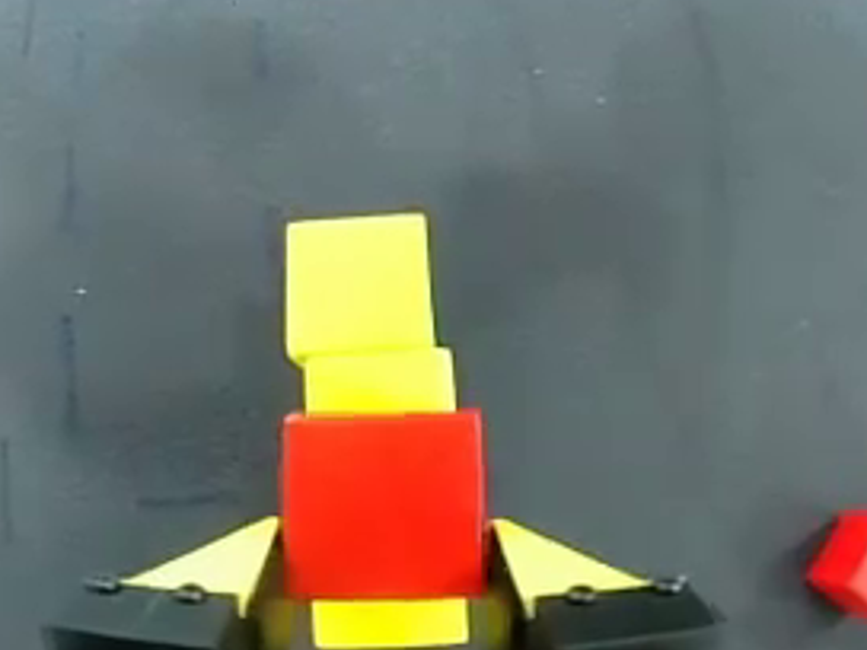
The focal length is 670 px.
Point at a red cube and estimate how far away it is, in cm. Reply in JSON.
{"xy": [387, 514], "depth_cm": 11.3}
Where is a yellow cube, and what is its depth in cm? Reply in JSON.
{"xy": [358, 275], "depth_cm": 14.2}
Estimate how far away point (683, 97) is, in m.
0.251
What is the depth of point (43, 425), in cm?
22.4
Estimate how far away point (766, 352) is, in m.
0.219
